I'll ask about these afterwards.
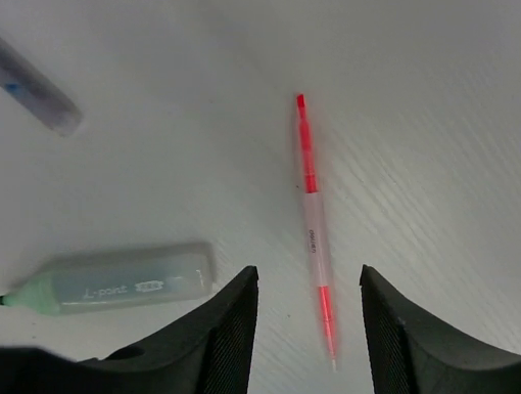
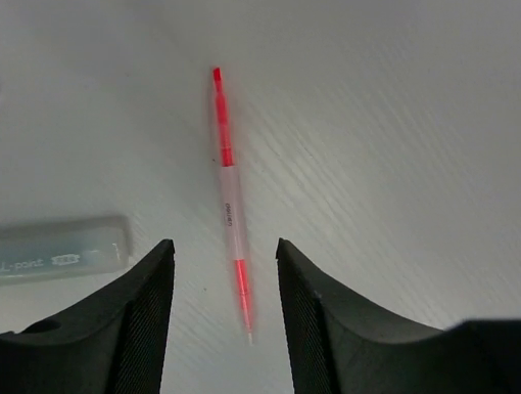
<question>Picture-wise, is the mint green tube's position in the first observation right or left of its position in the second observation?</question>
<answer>Right.</answer>
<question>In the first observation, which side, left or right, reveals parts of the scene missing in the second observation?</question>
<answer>Left.</answer>
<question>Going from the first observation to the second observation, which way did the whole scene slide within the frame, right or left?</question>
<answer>Left.</answer>
